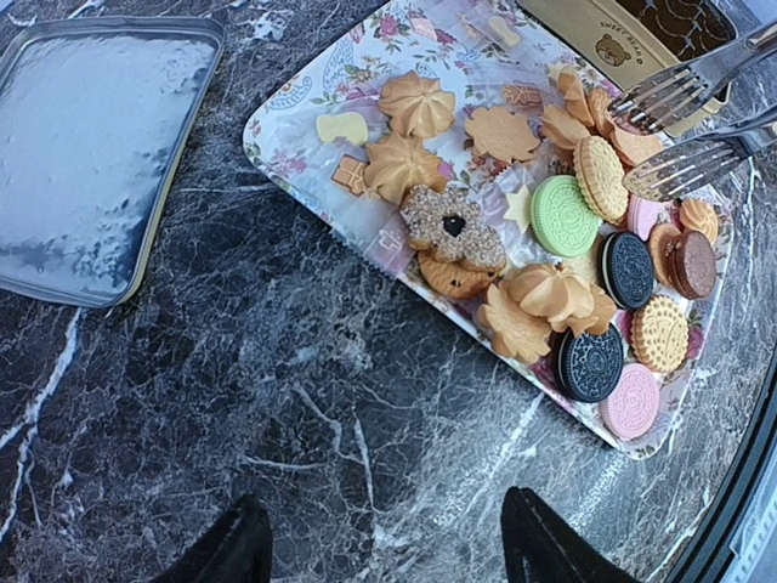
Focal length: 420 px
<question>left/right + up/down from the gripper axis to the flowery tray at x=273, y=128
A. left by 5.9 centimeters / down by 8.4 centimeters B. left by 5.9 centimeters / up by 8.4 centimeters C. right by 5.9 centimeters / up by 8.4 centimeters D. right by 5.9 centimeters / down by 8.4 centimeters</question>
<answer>B</answer>
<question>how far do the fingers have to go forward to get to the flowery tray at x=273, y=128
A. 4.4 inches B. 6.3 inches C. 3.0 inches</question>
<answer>B</answer>
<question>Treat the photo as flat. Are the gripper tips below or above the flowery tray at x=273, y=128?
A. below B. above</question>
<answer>A</answer>
